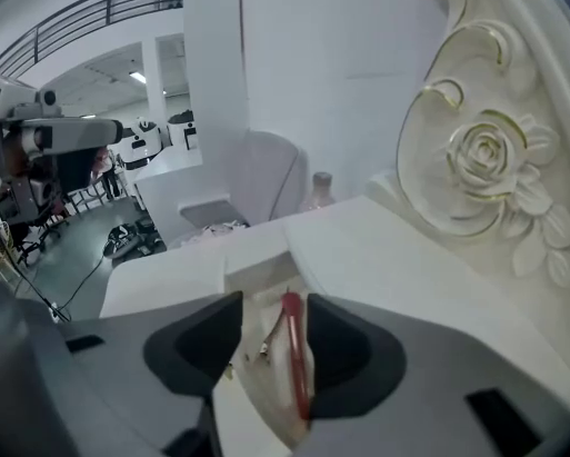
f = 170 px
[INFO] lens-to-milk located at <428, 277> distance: no milk in view
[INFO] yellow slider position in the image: no yellow slider in view
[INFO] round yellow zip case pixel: not in the image
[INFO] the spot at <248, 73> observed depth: 52.8 cm
